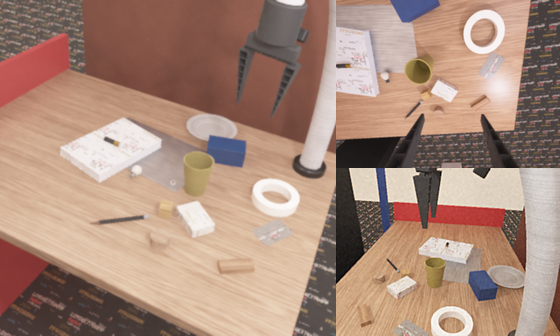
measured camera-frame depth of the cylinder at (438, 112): 46.3 cm.
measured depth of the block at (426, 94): 42.9 cm.
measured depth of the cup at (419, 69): 39.3 cm.
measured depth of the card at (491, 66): 38.9 cm.
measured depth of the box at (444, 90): 42.0 cm.
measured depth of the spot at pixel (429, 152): 198.3 cm.
